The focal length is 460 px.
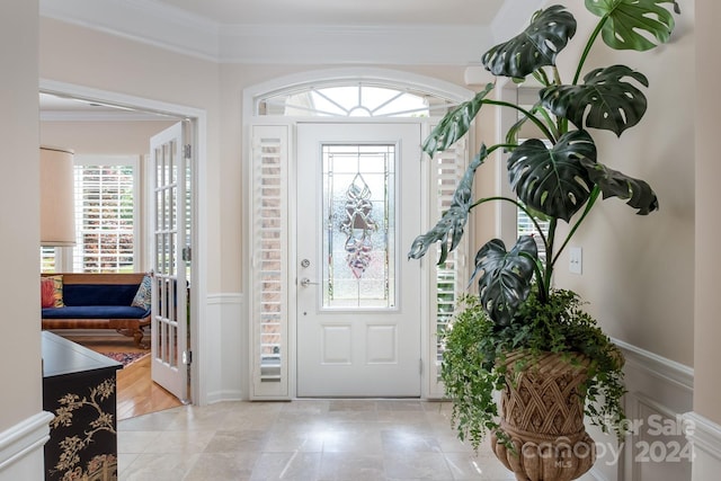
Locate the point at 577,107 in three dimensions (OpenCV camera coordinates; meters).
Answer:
(0.65, -0.40, 1.40)

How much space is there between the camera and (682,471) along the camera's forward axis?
1.46m

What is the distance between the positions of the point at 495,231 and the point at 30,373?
2.88 metres

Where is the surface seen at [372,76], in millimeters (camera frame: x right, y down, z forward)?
(86, -1202, 3396)

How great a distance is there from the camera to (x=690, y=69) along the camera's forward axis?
1.41m

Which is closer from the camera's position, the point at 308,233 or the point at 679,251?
the point at 679,251

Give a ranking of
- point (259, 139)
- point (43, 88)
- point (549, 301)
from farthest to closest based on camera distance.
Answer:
point (259, 139)
point (43, 88)
point (549, 301)

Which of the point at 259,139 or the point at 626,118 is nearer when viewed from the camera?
the point at 626,118

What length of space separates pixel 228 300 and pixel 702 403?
2908 millimetres

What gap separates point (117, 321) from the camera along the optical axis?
16.4 feet

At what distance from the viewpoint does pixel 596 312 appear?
1.97 metres

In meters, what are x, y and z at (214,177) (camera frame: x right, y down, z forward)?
(-1.05, -0.46, 3.36)

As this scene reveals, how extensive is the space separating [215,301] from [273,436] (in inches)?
41.5

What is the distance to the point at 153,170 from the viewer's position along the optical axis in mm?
3729

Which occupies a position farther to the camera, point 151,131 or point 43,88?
point 151,131

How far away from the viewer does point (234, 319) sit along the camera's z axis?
11.2ft

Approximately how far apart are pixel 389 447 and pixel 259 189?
192cm

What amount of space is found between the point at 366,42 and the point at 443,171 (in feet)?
3.58

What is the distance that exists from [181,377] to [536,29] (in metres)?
3.16

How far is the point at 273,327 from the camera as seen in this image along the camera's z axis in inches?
134

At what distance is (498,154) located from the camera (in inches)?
126

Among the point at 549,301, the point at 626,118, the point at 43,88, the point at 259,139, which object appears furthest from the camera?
the point at 259,139

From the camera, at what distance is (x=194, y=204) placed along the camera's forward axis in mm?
3289
